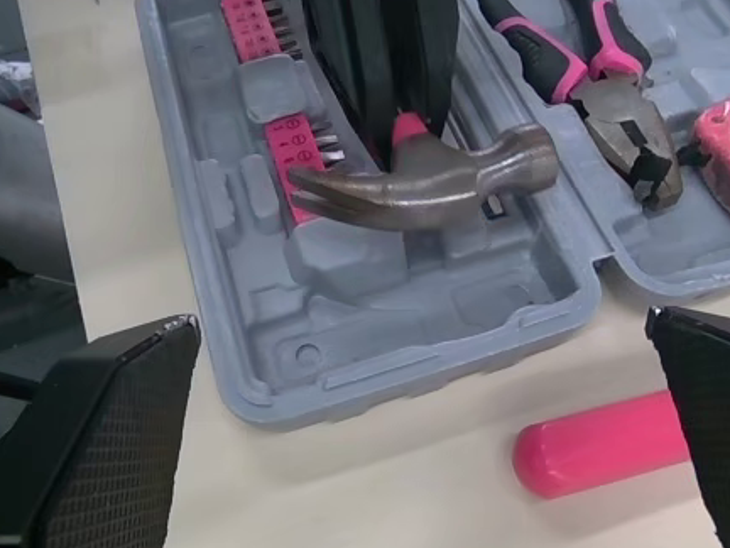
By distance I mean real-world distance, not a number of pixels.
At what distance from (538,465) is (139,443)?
13.1cm

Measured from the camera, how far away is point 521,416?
20.4 centimetres

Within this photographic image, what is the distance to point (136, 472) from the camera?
0.075 m

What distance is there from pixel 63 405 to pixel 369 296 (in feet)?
0.482

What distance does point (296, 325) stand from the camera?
21.0 cm

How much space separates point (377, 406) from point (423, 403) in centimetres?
1.4

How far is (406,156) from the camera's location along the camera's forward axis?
182mm

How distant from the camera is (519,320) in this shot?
0.199 meters

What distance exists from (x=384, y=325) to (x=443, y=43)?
85 millimetres

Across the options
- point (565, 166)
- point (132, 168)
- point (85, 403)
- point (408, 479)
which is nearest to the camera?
point (85, 403)

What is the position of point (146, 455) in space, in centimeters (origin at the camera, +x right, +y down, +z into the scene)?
(-2.6, 2.2, 7.9)

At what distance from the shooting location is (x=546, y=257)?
8.47 inches

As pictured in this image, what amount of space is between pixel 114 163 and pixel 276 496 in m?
0.144

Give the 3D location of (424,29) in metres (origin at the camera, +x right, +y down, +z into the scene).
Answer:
(0.016, -0.066, 0.180)

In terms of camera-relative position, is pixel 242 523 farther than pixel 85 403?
Yes

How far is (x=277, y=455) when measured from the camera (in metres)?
0.200

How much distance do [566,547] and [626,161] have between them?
12.8 centimetres

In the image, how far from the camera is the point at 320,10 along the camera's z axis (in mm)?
175

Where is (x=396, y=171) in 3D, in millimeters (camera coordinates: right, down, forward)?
(8, -27, 180)

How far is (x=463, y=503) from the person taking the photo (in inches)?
7.63

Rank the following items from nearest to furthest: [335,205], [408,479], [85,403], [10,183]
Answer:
[85,403]
[335,205]
[408,479]
[10,183]

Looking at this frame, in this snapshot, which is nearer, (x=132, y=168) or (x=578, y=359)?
(x=578, y=359)
